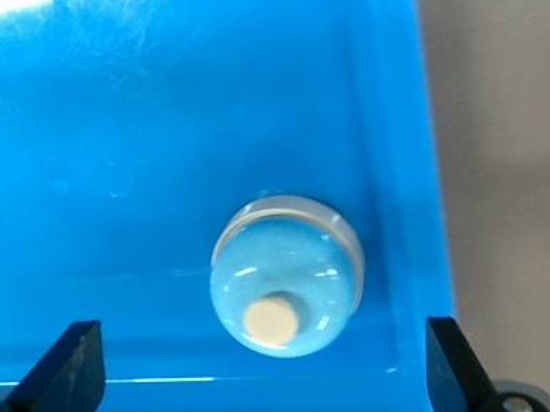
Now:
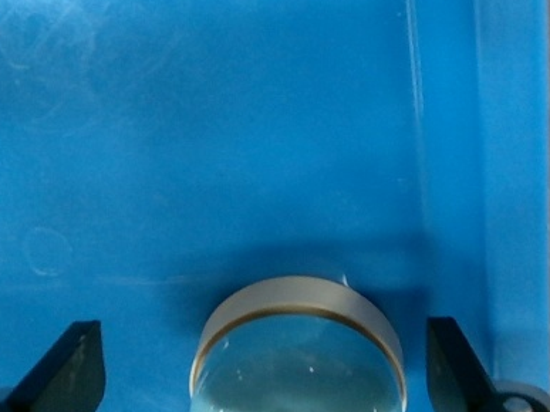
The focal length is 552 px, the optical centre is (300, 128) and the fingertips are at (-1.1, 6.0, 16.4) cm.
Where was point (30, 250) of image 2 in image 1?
[106, 180]
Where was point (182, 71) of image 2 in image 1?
[201, 53]
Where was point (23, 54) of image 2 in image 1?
[100, 45]
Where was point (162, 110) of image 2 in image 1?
[190, 79]
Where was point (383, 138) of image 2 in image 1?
[333, 96]
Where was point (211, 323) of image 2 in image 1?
[230, 223]
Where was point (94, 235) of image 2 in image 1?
[149, 167]
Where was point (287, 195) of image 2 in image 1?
[275, 136]
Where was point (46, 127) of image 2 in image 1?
[115, 93]
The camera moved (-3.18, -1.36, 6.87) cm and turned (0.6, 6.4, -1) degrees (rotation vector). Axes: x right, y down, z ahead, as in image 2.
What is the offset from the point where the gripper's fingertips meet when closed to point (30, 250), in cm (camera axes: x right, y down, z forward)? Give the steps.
In image 1: (106, 180)
Lens distortion: small
With the camera's turn undone = (106, 180) rotated by (-0.6, -6.4, 1) degrees = (32, 184)
Parallax in y = 184 - 250 = -66 px
Pixels from centre = 184 - 128 = 56 px
Depth = (focal length · move down - pixels from centre · move ahead) / parallax = (552 · (-1.36) - 56 · 6.87) / (-66) = (-750.72 - 384.72) / (-66) = -1135.44 / (-66) = 17.2 cm
Right of the camera = (x - centre x) · depth / focal length = (30 - 300) · 17.2 / 552 = -8.4 cm
Down from the camera = (y - centre y) · depth / focal length = (250 - 128) · 17.2 / 552 = 3.8 cm
From the fingertips = (right, down, depth) - fingertips = (-8.4, 3.8, 17.2) - (-1.1, 6.0, 16.4) = (-7.3, -2.2, 0.8) cm
Would the fingertips close on that exact spot? no
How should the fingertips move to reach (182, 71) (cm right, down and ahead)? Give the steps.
In image 1: (201, 53)
Lens distortion: small
With the camera's turn undone = (201, 53) rotated by (-0.6, -6.4, 1) degrees = (137, 55)
Parallax in x = 137 - 182 = -45 px
Pixels from centre = 137 - 300 = -163 px
Depth = (focal length · move right - pixels from centre · move ahead) / parallax = (552 · (-3.18) - (-163) · 6.87) / (-45) = (-1755.36 - (-1119.81)) / (-45) = -635.55 / (-45) = 14.1 cm
Right of the camera = (x - centre x) · depth / focal length = (182 - 300) · 14.1 / 552 = -3.0 cm
Down from the camera = (y - centre y) · depth / focal length = (71 - 128) · 14.1 / 552 = -1.5 cm
From the fingertips = (right, down, depth) - fingertips = (-3.0, -1.5, 14.1) - (-1.1, 6.0, 16.4) = (-1.9, -7.5, -2.3) cm
Would the fingertips close on that exact spot? no
